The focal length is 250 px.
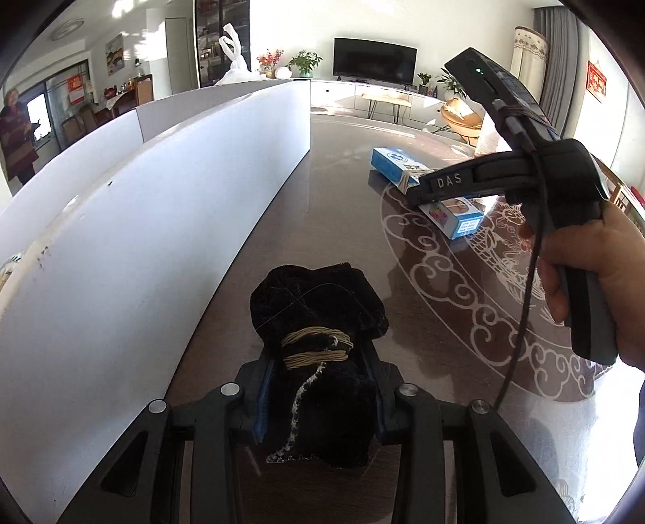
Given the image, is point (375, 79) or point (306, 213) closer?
point (306, 213)

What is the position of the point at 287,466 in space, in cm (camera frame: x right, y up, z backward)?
(-1.3, -8.7, -9.1)

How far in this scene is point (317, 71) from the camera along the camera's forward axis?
2.112 metres

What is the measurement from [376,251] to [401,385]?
119mm

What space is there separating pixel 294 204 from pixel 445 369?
179 mm

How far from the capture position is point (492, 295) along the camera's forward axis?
156mm

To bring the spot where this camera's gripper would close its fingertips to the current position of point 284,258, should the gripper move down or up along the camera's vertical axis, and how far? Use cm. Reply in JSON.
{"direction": "up", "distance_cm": 5.0}

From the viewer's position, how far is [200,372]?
0.391 feet

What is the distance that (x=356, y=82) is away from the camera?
2112mm

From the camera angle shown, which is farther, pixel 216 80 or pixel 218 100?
pixel 216 80

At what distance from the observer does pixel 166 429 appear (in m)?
0.055

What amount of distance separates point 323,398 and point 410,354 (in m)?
0.071

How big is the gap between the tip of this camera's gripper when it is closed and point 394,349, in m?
0.045

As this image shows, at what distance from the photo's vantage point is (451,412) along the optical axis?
6.6 centimetres

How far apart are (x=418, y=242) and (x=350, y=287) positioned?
104 millimetres

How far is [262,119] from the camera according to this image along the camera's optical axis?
0.151m

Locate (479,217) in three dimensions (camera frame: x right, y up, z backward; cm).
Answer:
(14.9, 5.7, -18.5)

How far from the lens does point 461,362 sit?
124mm

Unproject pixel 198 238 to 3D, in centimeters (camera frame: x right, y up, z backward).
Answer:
(-6.2, 2.2, -12.0)

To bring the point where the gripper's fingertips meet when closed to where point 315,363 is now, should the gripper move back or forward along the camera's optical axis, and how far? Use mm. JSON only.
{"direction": "back", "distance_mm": 43}

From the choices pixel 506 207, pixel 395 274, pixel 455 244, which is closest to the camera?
pixel 395 274

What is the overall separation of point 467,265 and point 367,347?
5.22 inches

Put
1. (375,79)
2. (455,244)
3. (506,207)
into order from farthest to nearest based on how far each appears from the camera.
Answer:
1. (375,79)
2. (506,207)
3. (455,244)

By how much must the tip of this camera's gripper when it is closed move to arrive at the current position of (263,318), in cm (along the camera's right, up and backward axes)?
(-2.3, 1.8, 2.5)

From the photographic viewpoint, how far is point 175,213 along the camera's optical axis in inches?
3.78

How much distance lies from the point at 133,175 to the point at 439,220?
0.722 ft
